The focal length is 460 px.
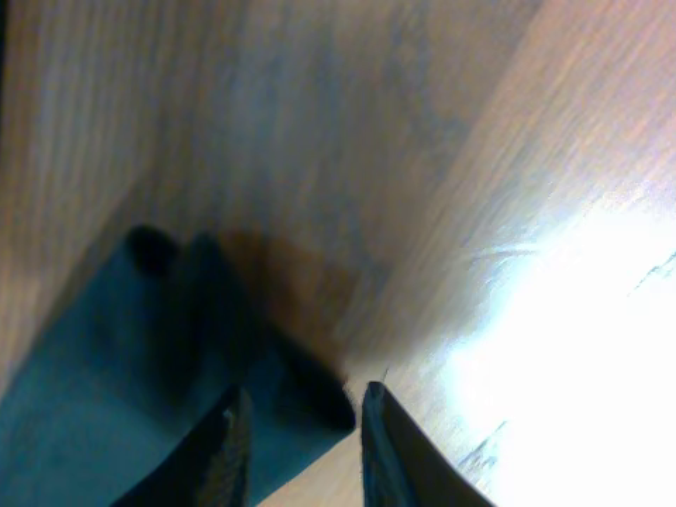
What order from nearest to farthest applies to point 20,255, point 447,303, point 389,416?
point 389,416
point 447,303
point 20,255

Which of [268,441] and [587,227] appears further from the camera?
[268,441]

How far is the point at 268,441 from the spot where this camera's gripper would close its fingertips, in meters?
0.037

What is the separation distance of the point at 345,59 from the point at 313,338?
67mm

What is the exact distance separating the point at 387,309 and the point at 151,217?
0.066 meters

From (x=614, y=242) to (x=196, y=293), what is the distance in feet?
0.323

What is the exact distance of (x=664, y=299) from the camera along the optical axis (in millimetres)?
99

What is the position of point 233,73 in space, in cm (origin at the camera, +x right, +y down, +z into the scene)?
(-2.4, -4.2, 10.4)

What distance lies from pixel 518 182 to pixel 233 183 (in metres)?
0.065

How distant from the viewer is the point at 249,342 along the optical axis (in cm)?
12.0

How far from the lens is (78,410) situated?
0.142m

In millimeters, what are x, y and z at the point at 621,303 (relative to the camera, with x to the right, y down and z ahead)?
(60, 11, 101)

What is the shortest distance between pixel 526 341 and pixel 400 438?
0.164 ft

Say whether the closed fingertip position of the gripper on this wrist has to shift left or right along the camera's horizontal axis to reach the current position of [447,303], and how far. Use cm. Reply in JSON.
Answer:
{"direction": "right", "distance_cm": 3.2}

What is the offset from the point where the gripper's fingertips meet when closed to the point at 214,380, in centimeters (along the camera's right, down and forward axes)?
(-2.8, 0.1, 3.1)

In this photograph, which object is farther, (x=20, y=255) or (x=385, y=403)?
(x=20, y=255)

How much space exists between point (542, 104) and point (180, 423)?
0.125m

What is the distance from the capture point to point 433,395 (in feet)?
0.377

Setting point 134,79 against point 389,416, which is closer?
point 389,416

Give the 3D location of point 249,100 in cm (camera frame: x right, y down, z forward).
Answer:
(-2.1, -3.6, 10.5)

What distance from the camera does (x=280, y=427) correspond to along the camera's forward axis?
12.3 centimetres

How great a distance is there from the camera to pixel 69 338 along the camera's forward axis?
0.440ft

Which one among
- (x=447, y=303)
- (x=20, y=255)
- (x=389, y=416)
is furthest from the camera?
(x=20, y=255)

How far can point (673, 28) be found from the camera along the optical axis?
0.086m

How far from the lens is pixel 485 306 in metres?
0.107

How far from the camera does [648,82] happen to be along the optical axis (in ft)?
0.293

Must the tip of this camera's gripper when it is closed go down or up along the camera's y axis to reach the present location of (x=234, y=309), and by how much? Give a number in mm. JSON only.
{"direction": "up", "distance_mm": 20}
